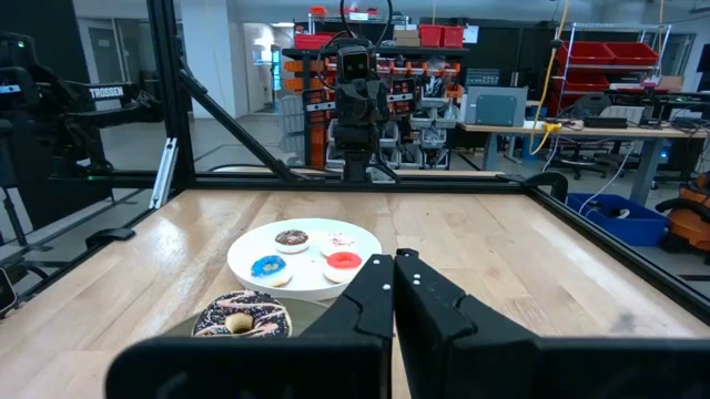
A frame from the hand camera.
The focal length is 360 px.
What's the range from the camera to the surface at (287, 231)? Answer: approximately 20.2 in
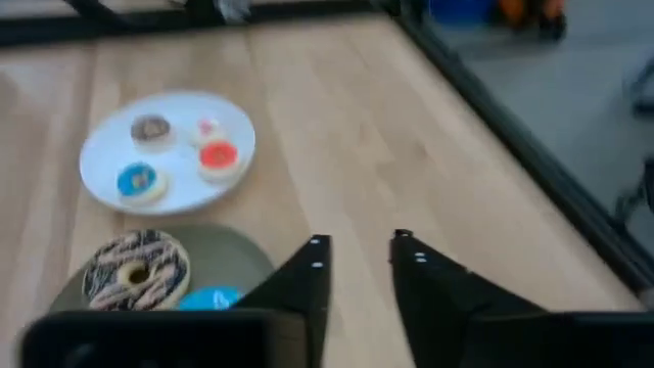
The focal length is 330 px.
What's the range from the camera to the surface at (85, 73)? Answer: approximately 19.4 in
